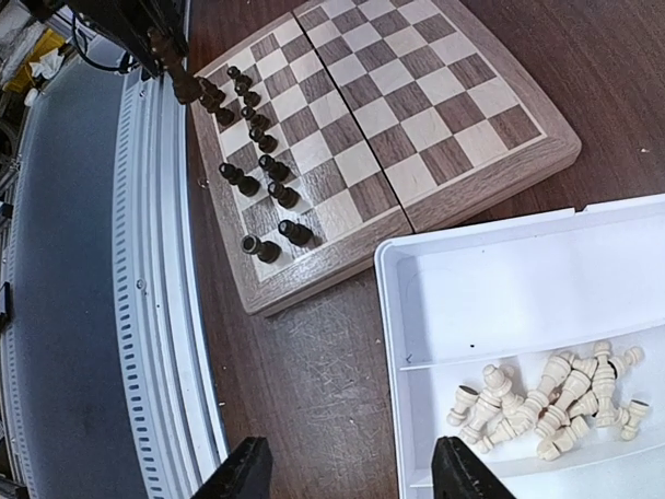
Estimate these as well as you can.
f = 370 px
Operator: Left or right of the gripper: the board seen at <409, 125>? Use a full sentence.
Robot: Relative to the gripper, the board seen at <409, 125> is on the right.
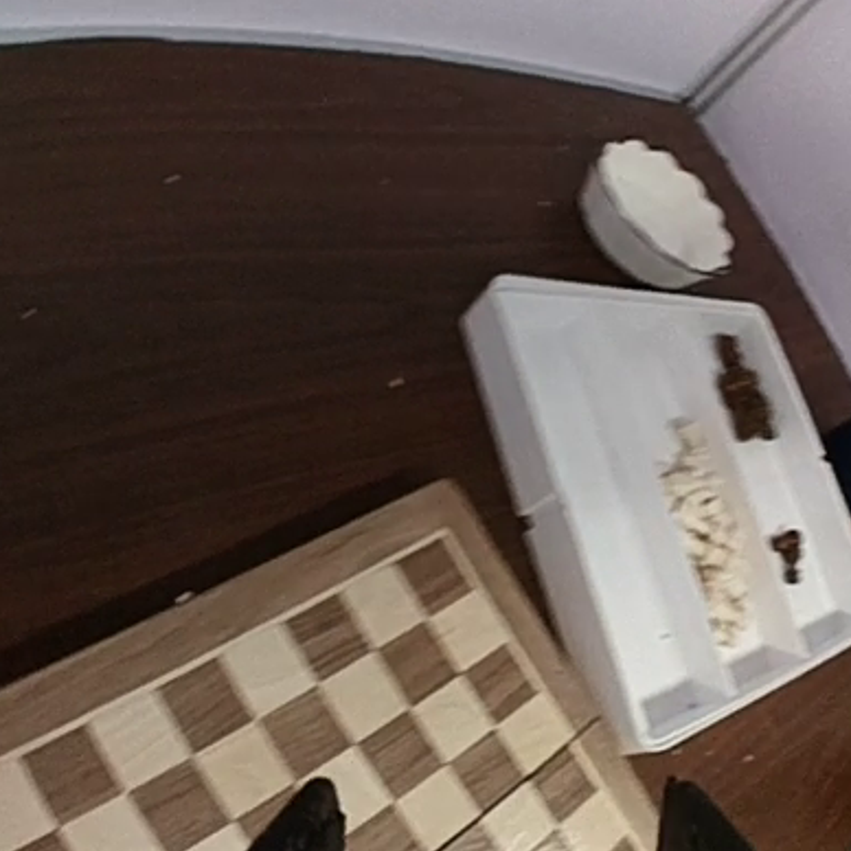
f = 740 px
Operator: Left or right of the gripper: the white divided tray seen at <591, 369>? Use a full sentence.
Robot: Relative to the gripper, the white divided tray seen at <591, 369> is on the right.
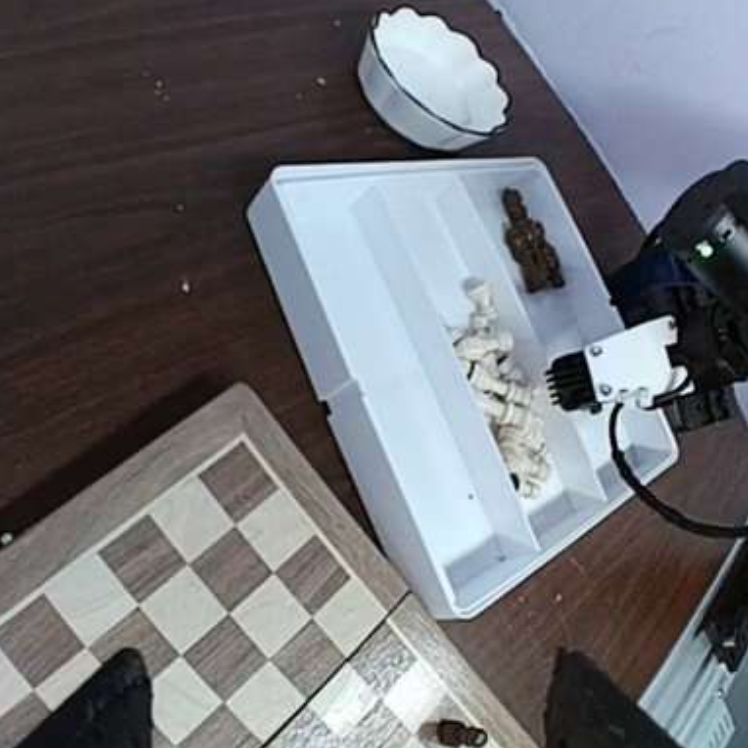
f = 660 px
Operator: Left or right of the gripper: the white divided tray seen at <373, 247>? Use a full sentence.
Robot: Relative to the gripper, the white divided tray seen at <373, 247> is on the right.
